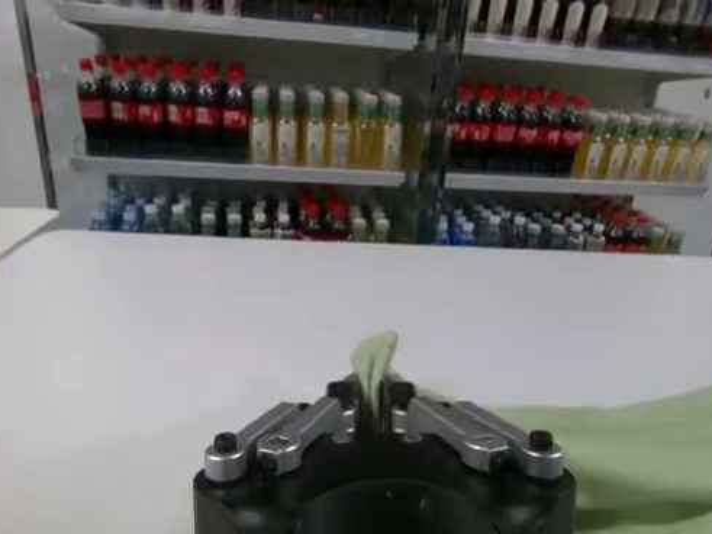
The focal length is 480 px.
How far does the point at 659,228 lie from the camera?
4.989ft

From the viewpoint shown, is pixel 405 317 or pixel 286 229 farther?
pixel 286 229

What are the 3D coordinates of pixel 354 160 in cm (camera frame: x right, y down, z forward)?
(-0.5, -29.8, 134.1)

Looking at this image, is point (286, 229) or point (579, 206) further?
point (579, 206)

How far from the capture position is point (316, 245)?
1.783 ft

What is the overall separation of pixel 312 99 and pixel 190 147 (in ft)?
1.139

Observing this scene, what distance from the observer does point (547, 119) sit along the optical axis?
1.376 meters

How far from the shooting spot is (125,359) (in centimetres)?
31.5

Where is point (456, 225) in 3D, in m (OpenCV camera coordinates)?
(0.308, -0.127, 1.486)

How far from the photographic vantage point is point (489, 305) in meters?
0.451

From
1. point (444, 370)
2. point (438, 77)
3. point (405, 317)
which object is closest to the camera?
point (444, 370)

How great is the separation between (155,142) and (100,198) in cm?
25.4

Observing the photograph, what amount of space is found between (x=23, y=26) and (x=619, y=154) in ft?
5.118

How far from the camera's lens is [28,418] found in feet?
0.837

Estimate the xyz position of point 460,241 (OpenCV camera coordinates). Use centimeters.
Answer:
(31.2, -7.6, 144.3)

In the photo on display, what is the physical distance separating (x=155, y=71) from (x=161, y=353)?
107.6cm

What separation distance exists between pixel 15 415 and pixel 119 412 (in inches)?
2.16

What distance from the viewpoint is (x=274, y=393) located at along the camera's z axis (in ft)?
0.971

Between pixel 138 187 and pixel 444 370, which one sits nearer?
pixel 444 370

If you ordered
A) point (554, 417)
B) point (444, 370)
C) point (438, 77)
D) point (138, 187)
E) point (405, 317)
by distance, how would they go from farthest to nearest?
1. point (138, 187)
2. point (438, 77)
3. point (405, 317)
4. point (444, 370)
5. point (554, 417)

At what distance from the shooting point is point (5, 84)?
167.7 cm

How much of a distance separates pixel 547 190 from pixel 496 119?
256 millimetres

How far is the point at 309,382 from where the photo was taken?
312 millimetres
